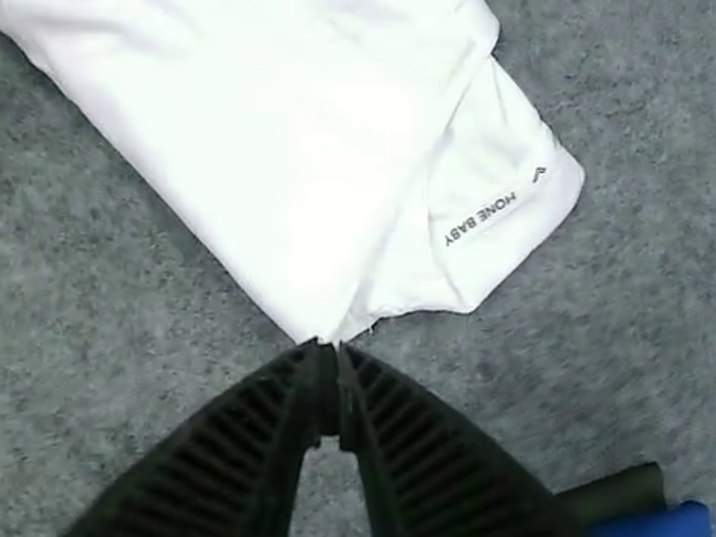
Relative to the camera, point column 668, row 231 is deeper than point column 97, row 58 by 5cm.
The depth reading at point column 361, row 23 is 22cm.
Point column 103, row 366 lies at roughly 24cm from the camera.
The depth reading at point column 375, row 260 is 22cm.
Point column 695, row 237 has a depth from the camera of 26cm.
